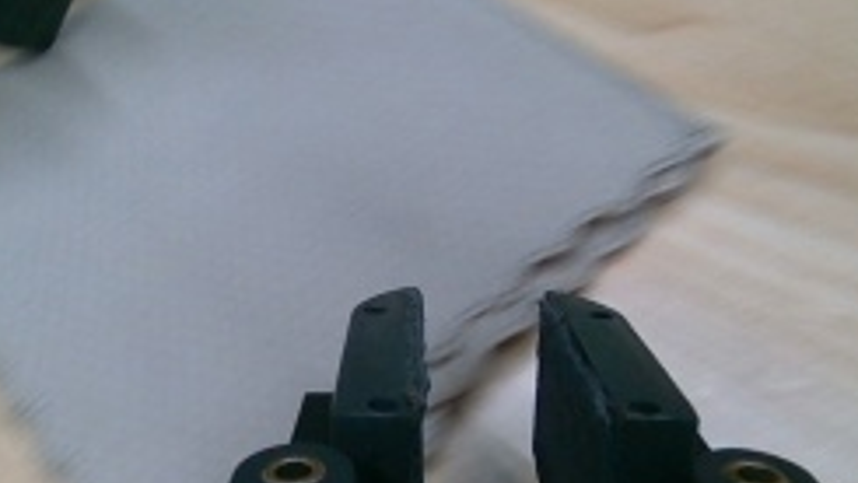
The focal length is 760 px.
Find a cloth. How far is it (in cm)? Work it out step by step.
Pixel: (257, 211)
Opposite edges: (13, 393), (536, 24)
Apparent span = sqrt((536 - 13)**2 + (393 - 24)**2) = 640 px
Physical span ~ 13.2 cm
Distance from the camera = focal length * physical span / apparent span = 760 * 13.2 / 640 = 15.7 cm
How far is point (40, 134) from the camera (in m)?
0.166
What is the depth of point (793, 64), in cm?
15.8
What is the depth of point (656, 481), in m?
0.073
